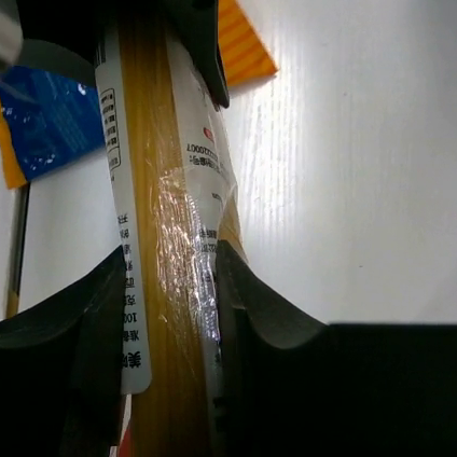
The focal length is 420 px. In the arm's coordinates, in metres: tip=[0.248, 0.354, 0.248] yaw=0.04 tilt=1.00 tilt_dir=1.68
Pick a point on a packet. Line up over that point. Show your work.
Packet: at (164, 188)
Spot straight below the gripper: (177, 249)
Error right in the picture ~ 0.000 m
Error up in the picture ~ 0.019 m
Picture right, in the arm's axes = (cos(yaw), sin(yaw)) = (cos(0.04), sin(0.04)) = (0.999, 0.040)
Picture up, in the arm's axes = (-sin(yaw), cos(yaw)) = (-0.040, 0.999)
Move = error right * picture right + error up * picture up = 0.000 * (0.999, 0.040) + 0.019 * (-0.040, 0.999) = (-0.001, 0.019) m
New position = tip + move = (0.248, 0.354) + (-0.001, 0.019) = (0.247, 0.373) m
Length of the move = sqrt((-0.001)**2 + 0.019**2) = 0.019 m
Lined up before the move (within 0.02 m)? 0.019 < 0.02, so yes
